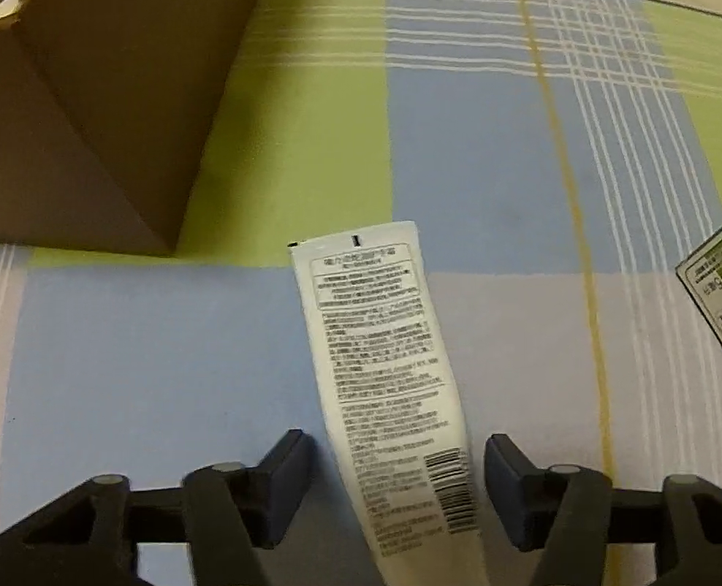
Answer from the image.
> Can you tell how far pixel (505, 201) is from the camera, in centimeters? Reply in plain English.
Its depth is about 19.7 cm.
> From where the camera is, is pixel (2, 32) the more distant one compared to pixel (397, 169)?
no
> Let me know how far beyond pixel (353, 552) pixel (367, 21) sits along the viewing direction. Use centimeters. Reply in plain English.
My estimate is 7.9 cm.
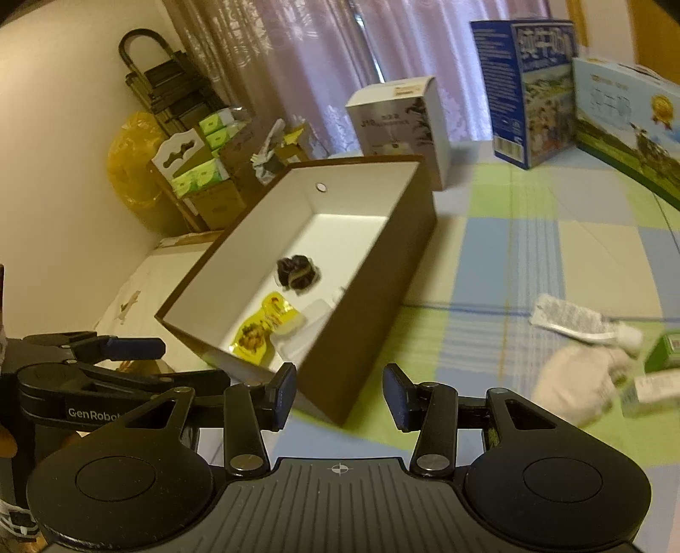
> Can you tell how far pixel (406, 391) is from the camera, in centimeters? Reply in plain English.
Its depth is about 9.6 cm.
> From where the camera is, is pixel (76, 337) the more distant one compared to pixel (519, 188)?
no
